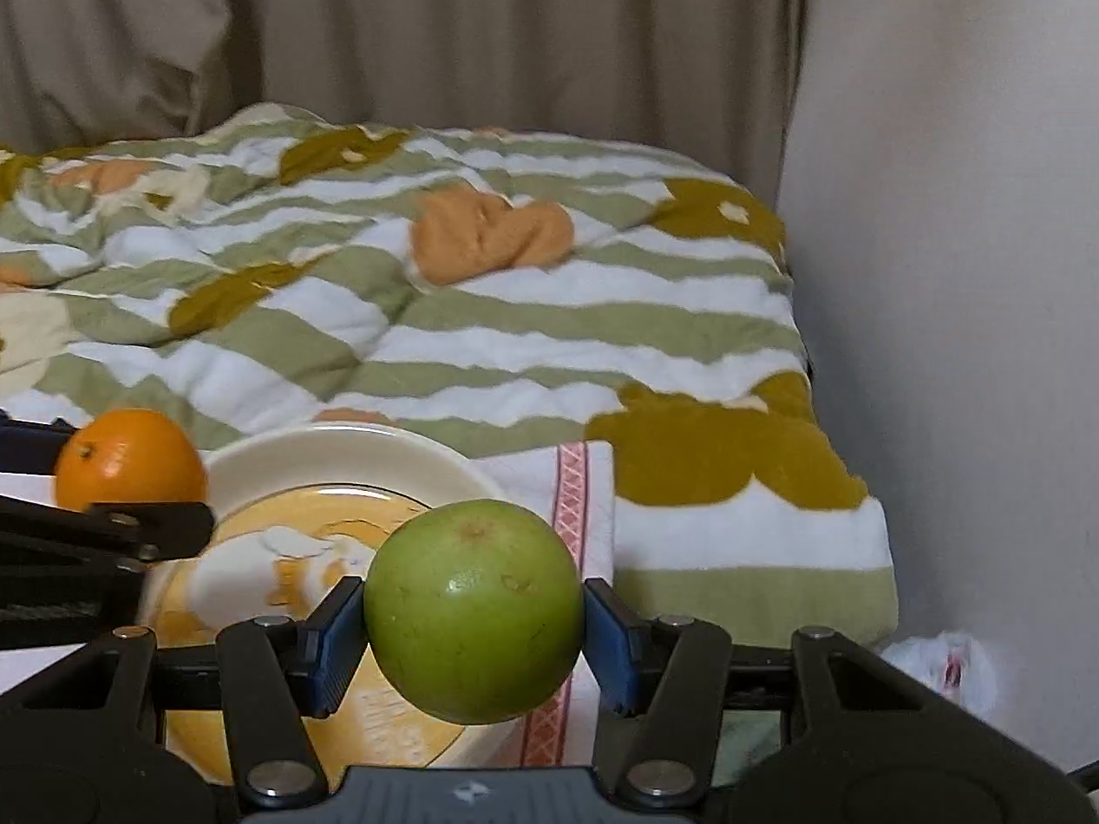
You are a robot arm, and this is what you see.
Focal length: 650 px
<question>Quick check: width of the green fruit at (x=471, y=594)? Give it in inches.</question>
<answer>1.7 inches</answer>
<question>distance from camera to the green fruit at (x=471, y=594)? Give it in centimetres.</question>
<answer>11.8 centimetres</answer>
